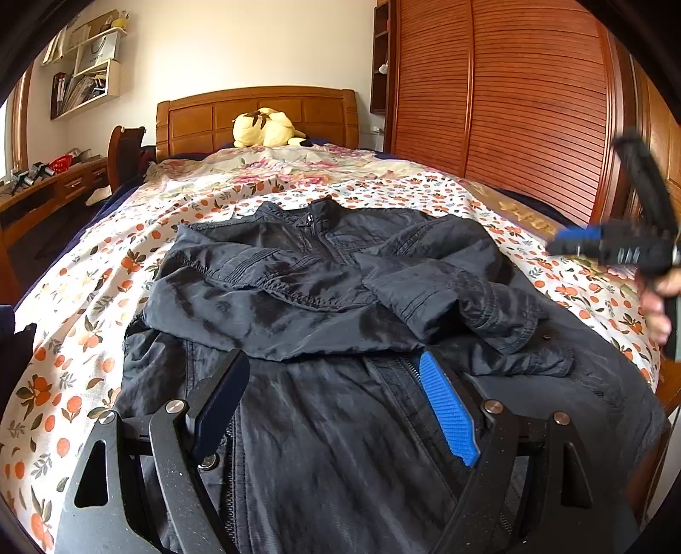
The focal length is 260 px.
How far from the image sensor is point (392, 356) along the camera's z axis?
7.62 inches

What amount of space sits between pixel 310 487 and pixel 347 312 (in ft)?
0.538

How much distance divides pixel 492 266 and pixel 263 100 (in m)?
1.714

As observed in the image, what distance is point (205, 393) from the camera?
0.074 metres

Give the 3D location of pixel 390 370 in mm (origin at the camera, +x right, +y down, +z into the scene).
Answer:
(40, 62, 180)

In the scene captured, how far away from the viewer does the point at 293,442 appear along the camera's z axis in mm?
122

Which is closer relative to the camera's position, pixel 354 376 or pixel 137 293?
pixel 354 376

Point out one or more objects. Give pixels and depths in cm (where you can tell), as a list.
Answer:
- bed [106,273]
- black jacket [323,307]: 25.3 cm
- desk [47,188]
- wooden headboard [221,113]: 127.5 cm
- wooden wardrobe [510,102]: 62.3 cm

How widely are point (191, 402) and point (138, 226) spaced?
558mm

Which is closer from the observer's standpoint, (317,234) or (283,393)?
(283,393)

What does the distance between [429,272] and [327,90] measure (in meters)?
1.828

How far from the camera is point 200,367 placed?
0.606 feet

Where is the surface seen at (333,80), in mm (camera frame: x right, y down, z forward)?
(-2, -1466, 1454)

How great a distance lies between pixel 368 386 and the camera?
0.550 feet

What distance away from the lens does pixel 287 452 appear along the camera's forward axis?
116 mm

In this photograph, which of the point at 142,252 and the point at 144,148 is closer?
the point at 142,252

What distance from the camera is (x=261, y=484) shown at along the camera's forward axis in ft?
0.319

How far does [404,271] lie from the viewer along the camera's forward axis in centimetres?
22.8
